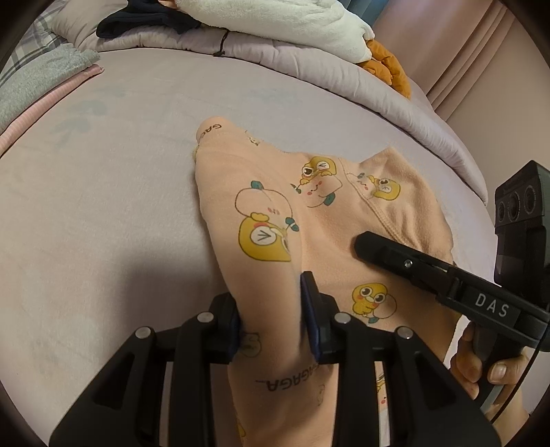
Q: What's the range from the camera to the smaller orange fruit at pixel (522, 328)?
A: No smaller orange fruit in view
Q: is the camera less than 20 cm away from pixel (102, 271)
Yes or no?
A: Yes
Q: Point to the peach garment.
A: (309, 213)
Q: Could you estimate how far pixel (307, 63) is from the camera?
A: 30.3 cm
